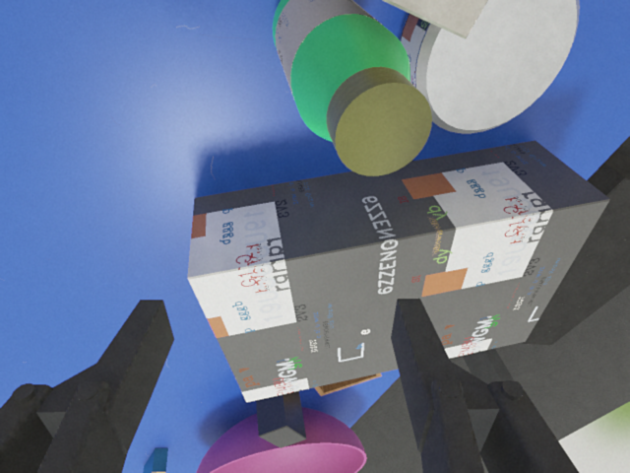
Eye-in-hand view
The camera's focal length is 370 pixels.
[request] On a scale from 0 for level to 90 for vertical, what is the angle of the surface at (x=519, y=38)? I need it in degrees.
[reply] 0°
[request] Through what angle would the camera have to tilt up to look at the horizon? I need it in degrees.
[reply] 46°
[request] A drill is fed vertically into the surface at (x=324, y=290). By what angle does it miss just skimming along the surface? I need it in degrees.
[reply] 90°
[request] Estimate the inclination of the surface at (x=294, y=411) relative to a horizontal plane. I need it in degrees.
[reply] 90°
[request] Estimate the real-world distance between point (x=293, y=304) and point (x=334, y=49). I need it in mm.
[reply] 150 mm
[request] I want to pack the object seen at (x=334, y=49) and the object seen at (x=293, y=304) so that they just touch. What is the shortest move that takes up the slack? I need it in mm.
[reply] 69 mm
